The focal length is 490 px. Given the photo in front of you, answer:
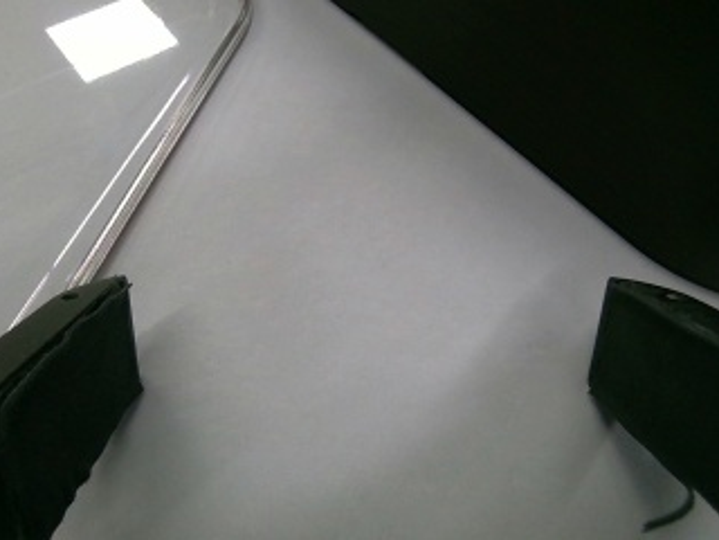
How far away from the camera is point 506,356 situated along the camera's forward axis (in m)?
0.103

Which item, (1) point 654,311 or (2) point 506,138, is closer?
(1) point 654,311

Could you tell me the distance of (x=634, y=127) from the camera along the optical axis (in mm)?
98

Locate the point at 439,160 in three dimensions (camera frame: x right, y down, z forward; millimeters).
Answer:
(20, -27, 124)

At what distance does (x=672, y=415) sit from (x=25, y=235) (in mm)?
131

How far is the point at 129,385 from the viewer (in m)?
0.082

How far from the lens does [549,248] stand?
11.5 cm

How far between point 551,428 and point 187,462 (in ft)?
0.229

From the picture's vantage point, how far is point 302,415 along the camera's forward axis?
94 millimetres

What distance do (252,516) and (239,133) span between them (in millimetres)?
89

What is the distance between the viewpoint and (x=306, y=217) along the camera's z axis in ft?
0.374

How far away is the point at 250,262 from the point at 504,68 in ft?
0.236

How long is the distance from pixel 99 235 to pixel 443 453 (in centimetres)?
8.8

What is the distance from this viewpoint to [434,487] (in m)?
0.091

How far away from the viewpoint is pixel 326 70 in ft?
0.443

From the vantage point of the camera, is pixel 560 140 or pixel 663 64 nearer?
pixel 663 64

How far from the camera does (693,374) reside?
2.83 inches

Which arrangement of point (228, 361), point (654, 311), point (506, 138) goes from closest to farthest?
1. point (654, 311)
2. point (228, 361)
3. point (506, 138)

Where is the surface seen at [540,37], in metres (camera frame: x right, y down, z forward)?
(0.036, -0.047, 0.101)

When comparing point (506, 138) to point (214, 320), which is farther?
point (506, 138)

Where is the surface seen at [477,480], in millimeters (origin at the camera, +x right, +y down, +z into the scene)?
(22, 39, 92)

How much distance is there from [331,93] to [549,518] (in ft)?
0.359

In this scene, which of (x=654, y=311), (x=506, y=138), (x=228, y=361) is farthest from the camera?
(x=506, y=138)
